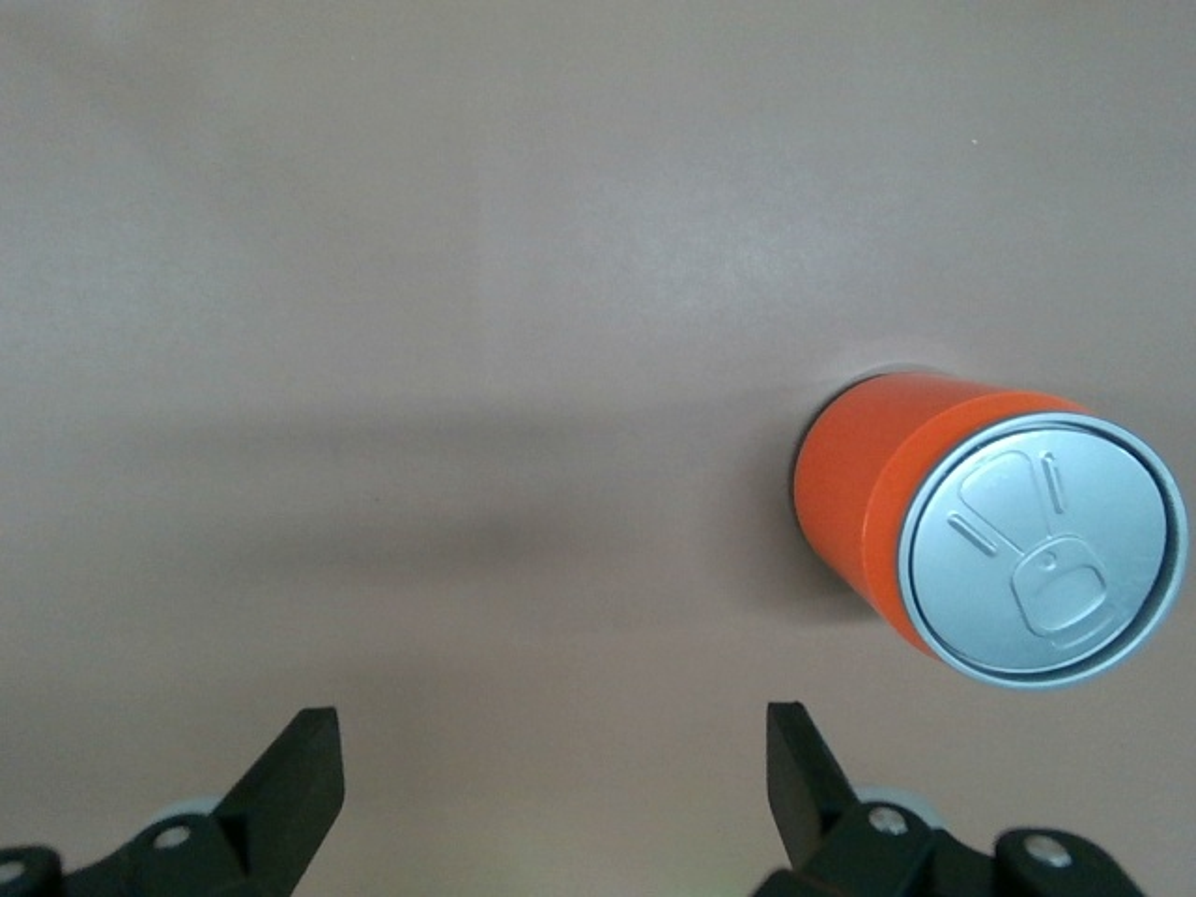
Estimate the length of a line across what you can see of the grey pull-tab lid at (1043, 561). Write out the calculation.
Real size ≈ 16.2 cm
Edge pixels: (1043, 413), (1043, 686)
Size in the image = 686 − 413 = 273 px
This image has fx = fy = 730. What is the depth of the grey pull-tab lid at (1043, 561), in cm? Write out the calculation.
Distance from the camera = focal length × real size ÷ size in the image = 730 × 16.2 ÷ 273 = 43.3 cm
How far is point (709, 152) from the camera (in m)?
0.568
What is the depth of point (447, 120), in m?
0.564
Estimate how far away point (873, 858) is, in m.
0.098
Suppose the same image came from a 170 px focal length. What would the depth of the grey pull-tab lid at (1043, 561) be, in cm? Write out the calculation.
Distance from the camera = focal length × real size ÷ size in the image = 170 × 16.2 ÷ 273 = 10.1 cm
